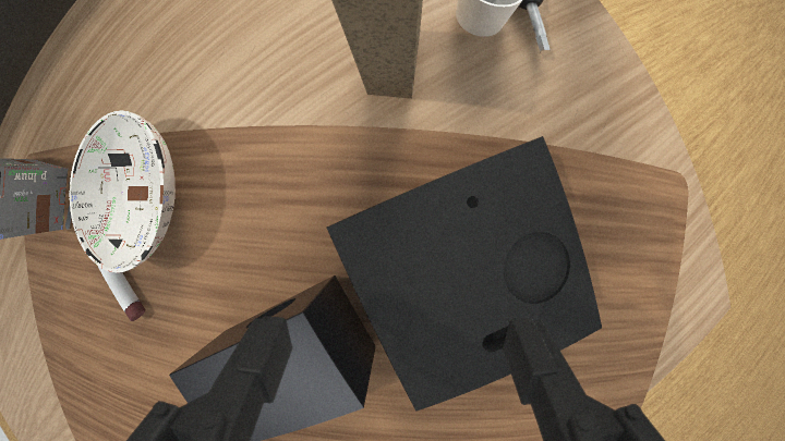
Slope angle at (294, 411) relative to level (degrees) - 0 degrees
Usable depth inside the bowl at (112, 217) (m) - 0.033 m
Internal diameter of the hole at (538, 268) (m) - 0.035 m
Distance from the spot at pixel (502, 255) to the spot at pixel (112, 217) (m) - 0.256 m
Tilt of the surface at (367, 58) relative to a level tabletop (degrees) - 90 degrees
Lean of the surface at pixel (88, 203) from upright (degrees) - 29 degrees
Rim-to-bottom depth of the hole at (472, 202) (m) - 0.003 m
